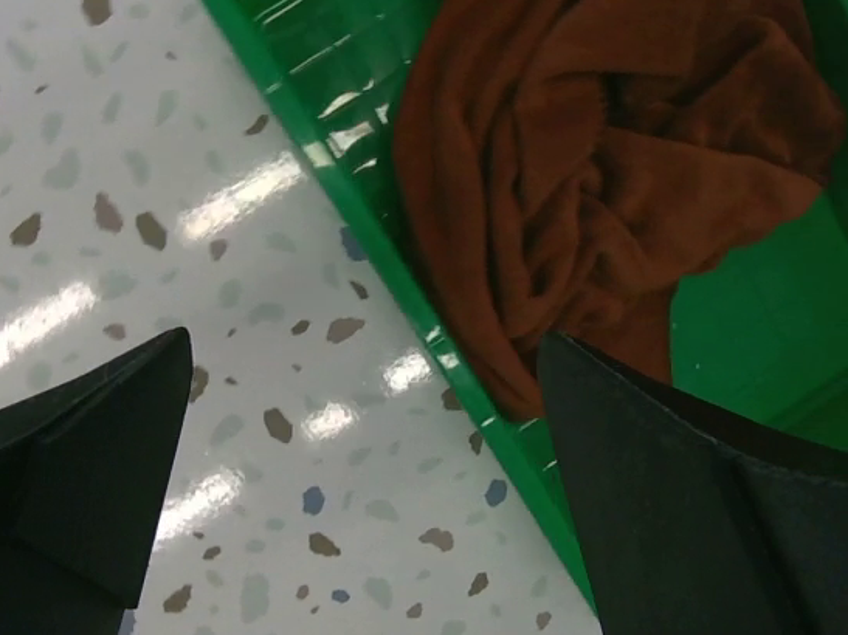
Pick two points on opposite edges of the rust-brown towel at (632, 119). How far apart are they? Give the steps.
True size ≈ 18.6 cm
Edge pixels: (400, 181), (815, 71)
Size in the image = √((815 − 400)² + (181 − 71)²) = 429 px
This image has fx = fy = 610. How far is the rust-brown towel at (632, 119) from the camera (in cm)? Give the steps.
Depth = focal length × true size ÷ size in the image = 610 × 18.6 ÷ 429 = 26.4 cm
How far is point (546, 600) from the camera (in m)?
0.34
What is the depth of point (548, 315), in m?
0.26
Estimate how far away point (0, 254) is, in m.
0.30
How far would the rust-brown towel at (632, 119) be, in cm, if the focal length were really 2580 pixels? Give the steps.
Depth = focal length × true size ÷ size in the image = 2580 × 18.6 ÷ 429 = 111.9 cm
